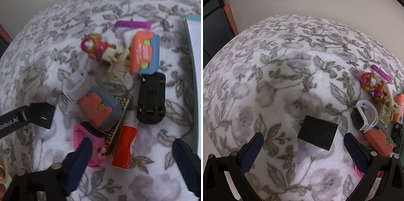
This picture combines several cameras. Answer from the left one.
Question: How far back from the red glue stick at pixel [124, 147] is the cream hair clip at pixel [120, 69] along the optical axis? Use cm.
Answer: 3.9 cm

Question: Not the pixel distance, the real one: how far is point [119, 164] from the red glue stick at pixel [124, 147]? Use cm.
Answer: 2.1 cm

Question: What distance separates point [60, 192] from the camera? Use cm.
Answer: 5.2 cm

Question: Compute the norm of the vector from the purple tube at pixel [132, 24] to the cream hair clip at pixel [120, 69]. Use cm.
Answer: 13.6 cm

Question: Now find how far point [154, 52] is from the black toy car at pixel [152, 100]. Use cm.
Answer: 7.1 cm

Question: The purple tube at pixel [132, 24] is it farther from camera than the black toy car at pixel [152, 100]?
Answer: yes

